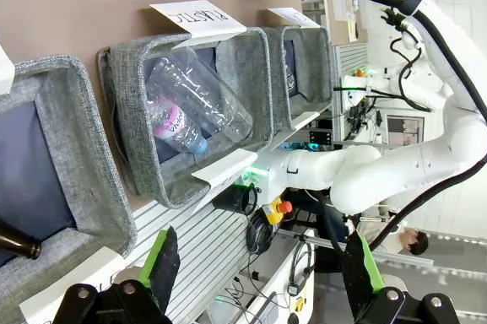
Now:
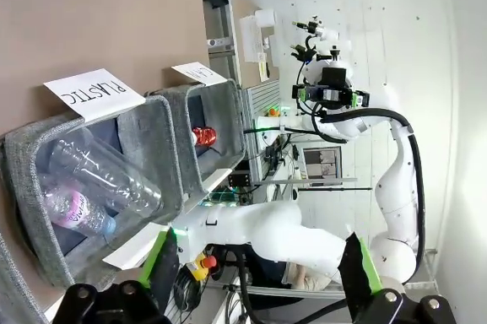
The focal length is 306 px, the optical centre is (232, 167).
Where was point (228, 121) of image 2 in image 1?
[318, 69]
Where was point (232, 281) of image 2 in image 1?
[304, 231]
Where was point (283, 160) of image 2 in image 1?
[366, 124]
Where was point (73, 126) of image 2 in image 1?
[181, 39]
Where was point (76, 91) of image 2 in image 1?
[182, 13]
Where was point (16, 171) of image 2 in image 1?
[120, 75]
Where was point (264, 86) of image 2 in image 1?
[352, 46]
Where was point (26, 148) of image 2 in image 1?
[135, 52]
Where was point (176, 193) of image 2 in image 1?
[266, 124]
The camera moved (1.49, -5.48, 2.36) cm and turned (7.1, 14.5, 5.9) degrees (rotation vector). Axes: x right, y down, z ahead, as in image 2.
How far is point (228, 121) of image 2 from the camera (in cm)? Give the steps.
In image 1: (318, 69)
Lens distortion: too large to triangulate
Depth ≈ 78.6 cm
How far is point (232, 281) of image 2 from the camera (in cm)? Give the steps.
In image 1: (304, 231)
Lens distortion: too large to triangulate
Depth ≈ 108.7 cm
